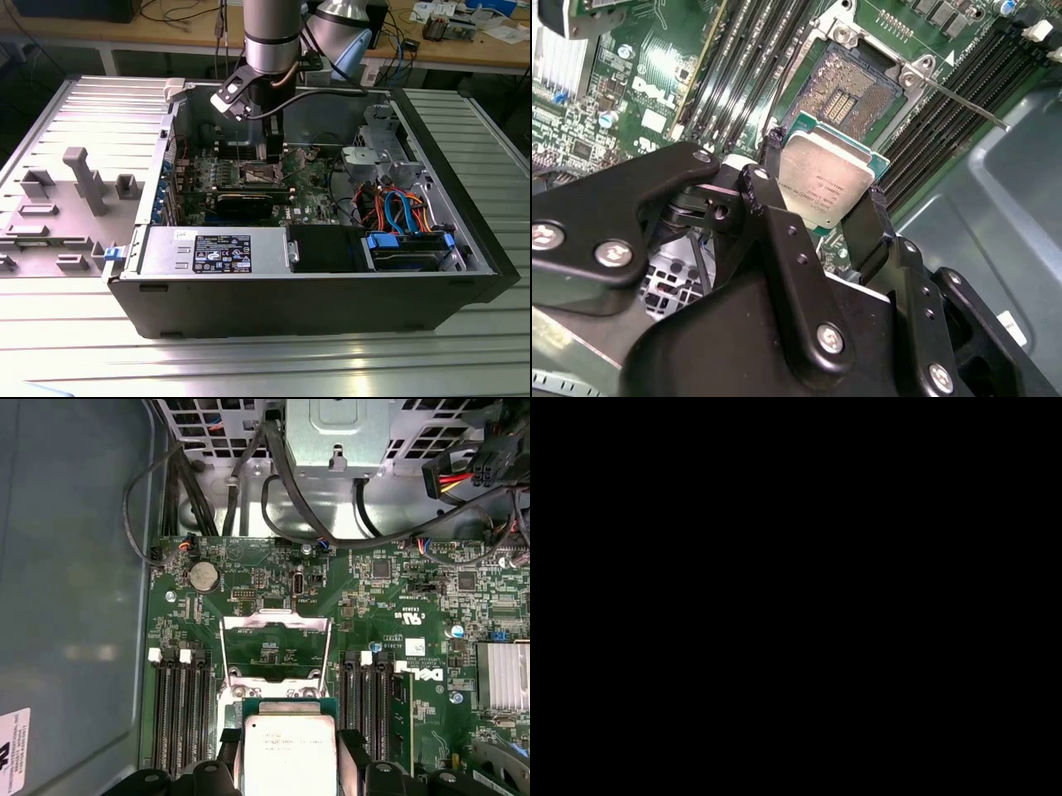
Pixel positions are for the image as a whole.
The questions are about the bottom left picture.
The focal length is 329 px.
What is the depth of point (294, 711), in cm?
15.3
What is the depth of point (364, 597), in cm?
22.5
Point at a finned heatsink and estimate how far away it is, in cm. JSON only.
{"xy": [503, 676], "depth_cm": 20.7}
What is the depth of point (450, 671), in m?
0.22
